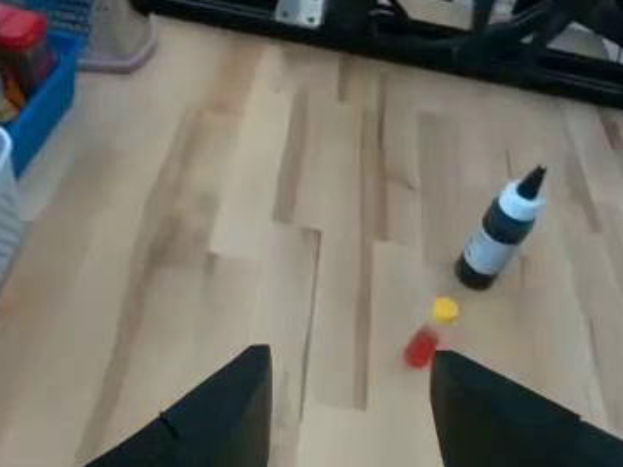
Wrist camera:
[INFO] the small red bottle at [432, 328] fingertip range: 27.3 centimeters
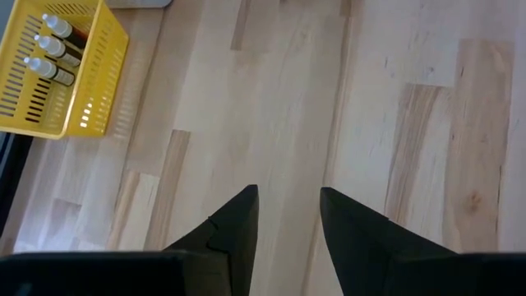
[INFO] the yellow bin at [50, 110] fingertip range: 34.7 centimeters
